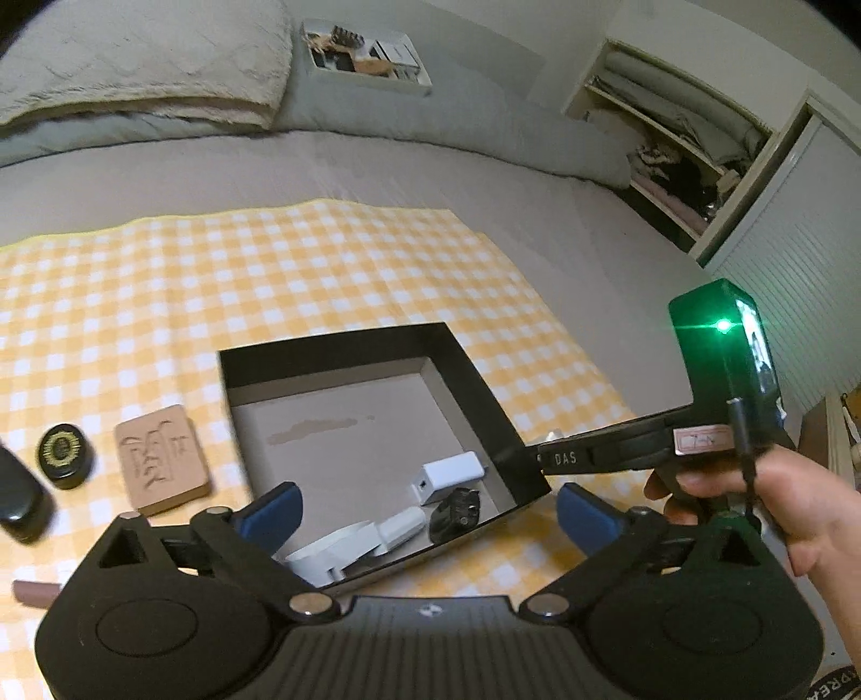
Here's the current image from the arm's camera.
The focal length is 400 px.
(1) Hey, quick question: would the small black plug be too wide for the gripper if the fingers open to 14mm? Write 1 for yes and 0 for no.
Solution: 1
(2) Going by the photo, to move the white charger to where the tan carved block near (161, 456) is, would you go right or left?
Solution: left
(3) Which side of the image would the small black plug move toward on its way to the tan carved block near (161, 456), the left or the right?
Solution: left
